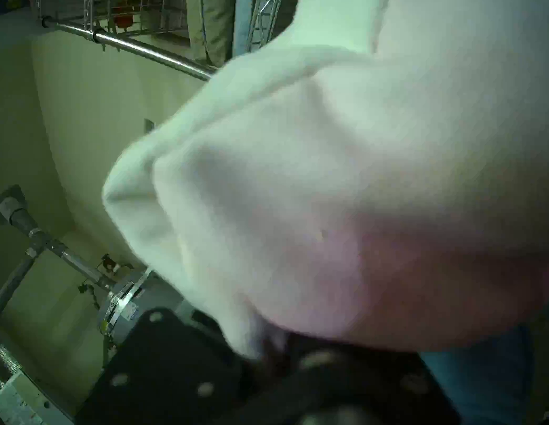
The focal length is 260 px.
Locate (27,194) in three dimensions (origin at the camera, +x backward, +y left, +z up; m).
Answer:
(-1.765, 2.042, 0.131)

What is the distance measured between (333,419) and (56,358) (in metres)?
2.631

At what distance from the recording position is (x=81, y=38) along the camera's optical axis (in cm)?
105.0

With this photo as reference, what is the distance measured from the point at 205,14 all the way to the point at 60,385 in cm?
255.9

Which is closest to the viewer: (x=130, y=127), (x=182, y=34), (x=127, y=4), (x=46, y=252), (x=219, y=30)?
(x=219, y=30)

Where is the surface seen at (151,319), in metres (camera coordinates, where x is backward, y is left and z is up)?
(-0.081, 0.040, -0.036)

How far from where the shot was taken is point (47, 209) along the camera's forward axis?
2018mm

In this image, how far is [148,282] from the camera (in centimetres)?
182.0

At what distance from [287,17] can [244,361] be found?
0.484 metres

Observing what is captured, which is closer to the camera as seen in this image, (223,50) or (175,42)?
(223,50)

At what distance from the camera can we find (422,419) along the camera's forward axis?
4.8 centimetres

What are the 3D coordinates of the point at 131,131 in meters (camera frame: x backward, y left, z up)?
(-1.299, 0.775, 0.435)

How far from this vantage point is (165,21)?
0.790 meters

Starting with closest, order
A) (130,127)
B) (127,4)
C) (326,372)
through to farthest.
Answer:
(326,372) → (127,4) → (130,127)

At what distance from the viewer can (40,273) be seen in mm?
1985

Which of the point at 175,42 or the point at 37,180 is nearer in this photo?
the point at 175,42

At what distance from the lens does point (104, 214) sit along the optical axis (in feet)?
6.525

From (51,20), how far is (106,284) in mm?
1948

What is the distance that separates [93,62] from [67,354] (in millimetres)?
2136

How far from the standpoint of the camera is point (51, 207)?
205.1cm

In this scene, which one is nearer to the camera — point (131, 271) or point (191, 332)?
point (191, 332)

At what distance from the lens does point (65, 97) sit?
4.447 feet
